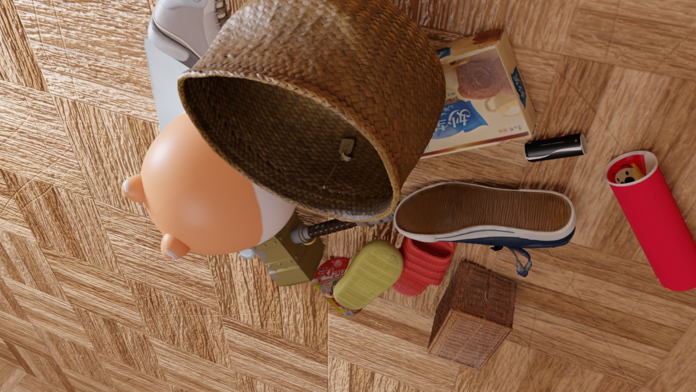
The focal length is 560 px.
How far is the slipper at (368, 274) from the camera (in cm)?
110.0
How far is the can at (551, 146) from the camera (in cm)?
82.0
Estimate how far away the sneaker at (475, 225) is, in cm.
94.6
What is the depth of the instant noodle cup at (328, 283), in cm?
121.9
